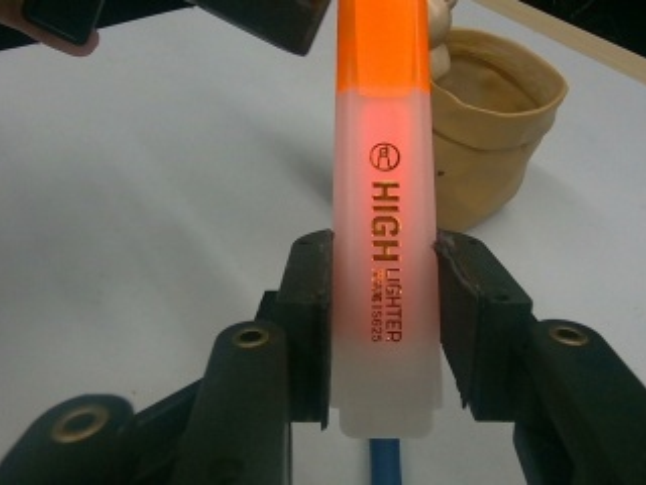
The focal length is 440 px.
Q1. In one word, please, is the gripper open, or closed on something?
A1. Closed

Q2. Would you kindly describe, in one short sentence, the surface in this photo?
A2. It is a plain, pale surface that looks white or light grey.

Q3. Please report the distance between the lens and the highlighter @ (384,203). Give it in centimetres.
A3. 8.4

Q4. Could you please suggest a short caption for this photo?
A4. Gripper holding an orange highlighter

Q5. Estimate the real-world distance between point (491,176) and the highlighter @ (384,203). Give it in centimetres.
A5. 13.7

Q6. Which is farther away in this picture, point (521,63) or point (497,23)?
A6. point (497,23)

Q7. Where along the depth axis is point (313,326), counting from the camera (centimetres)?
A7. 6.7

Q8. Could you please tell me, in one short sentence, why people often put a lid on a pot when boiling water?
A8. A lid keeps the heat in, so the water boils sooner.

